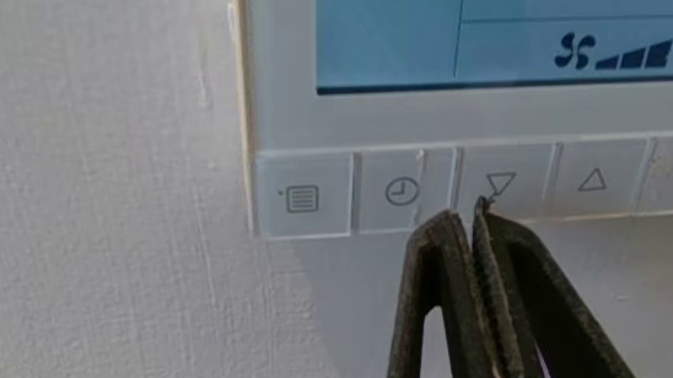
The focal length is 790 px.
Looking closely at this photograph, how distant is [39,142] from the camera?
0.434 feet

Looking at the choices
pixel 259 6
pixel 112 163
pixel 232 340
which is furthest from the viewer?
pixel 232 340

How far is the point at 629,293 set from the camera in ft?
0.550

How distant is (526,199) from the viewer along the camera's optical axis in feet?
0.430

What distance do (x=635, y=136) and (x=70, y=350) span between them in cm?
11.2

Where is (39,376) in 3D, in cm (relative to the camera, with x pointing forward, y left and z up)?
(15.7, 5.9, -3.8)

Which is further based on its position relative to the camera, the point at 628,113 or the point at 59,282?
the point at 59,282

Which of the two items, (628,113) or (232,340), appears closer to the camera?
(628,113)

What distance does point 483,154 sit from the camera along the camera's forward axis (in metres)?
0.125

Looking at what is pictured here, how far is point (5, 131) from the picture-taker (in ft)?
0.428

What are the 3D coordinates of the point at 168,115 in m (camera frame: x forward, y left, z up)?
(0.134, 0.028, 0.012)

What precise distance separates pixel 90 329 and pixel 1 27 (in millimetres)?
60

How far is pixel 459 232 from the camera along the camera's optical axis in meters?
0.120

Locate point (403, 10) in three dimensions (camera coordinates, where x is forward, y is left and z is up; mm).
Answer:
(113, -9, 24)

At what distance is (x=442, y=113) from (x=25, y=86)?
0.065m

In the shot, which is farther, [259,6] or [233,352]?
[233,352]

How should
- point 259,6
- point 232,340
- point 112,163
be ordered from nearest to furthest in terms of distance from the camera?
1. point 259,6
2. point 112,163
3. point 232,340

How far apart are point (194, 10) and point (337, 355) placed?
0.078 m

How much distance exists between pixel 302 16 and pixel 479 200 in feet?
0.136

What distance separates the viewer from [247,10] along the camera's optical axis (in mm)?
109

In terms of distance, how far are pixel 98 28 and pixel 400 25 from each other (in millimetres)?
47

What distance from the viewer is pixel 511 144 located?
12.5 centimetres

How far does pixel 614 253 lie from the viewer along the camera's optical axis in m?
0.161
